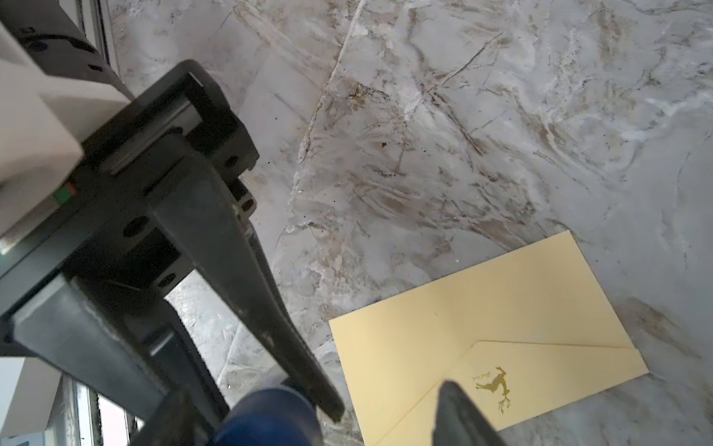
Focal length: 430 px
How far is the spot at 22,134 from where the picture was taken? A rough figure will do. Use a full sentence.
Seen from the camera, the spot at 22,134 lies at a depth of 6cm.
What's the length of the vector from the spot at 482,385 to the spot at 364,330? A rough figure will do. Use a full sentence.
The estimated distance from the spot at 364,330 to the spot at 482,385 is 10cm.
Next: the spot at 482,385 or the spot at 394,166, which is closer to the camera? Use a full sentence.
Comparing the spot at 482,385 with the spot at 394,166, the nearer to the camera is the spot at 482,385.
